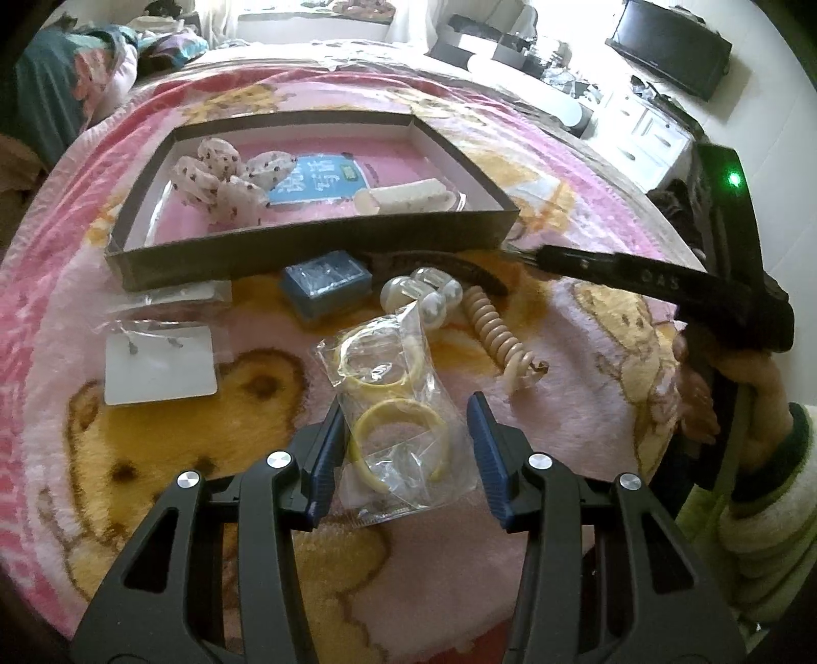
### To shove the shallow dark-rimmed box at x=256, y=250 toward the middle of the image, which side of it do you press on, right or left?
Left.

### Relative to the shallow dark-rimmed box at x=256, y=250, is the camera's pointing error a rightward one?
Yes.

